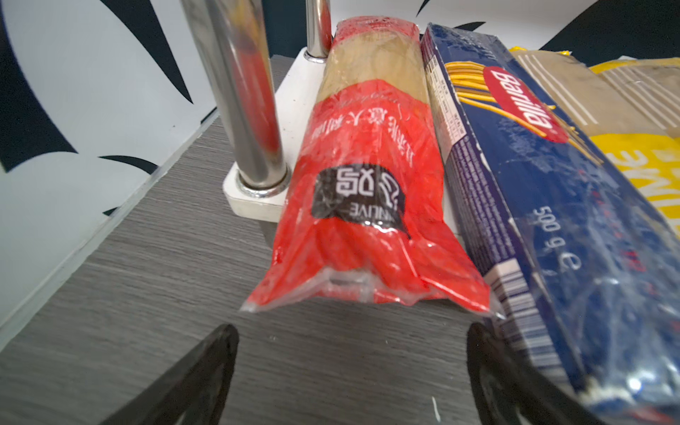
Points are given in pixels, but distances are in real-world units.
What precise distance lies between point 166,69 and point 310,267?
32.6cm

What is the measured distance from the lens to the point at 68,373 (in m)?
0.126

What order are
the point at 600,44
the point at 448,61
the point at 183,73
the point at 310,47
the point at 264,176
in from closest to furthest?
the point at 264,176 → the point at 448,61 → the point at 310,47 → the point at 183,73 → the point at 600,44

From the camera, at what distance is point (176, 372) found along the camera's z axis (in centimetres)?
6.4

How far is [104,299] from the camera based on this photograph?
0.488ft

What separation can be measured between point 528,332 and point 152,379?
0.581 feet

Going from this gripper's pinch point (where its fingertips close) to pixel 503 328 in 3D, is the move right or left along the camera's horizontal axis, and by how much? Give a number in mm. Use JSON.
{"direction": "right", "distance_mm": 54}

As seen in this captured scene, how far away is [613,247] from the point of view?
2.99 inches

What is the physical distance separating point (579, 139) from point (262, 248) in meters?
0.198

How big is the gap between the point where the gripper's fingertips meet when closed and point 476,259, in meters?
0.063

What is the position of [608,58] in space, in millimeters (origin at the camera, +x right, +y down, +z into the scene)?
(375, -195, 337)

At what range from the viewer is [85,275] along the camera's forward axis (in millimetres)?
155

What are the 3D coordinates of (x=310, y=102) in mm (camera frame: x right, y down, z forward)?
(-27, -75, 183)

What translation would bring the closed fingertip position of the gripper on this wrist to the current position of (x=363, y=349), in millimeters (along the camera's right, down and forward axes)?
(11, 33, 52)

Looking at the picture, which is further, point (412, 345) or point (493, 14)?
point (493, 14)

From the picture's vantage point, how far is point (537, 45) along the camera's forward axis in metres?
0.343

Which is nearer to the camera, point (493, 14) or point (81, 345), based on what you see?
point (81, 345)

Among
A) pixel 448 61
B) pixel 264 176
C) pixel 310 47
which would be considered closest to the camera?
pixel 264 176

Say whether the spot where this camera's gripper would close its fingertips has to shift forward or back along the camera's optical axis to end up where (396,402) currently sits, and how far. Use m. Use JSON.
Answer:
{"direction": "forward", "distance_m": 0.038}

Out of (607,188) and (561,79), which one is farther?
(561,79)

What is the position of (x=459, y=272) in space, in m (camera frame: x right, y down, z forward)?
(0.037, 0.021, 0.078)

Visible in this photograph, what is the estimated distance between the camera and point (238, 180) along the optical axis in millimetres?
129

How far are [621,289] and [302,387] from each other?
0.464 ft

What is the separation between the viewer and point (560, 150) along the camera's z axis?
10.6cm

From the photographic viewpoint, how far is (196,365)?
68 mm

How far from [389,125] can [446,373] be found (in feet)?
0.461

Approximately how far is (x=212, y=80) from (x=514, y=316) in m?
0.134
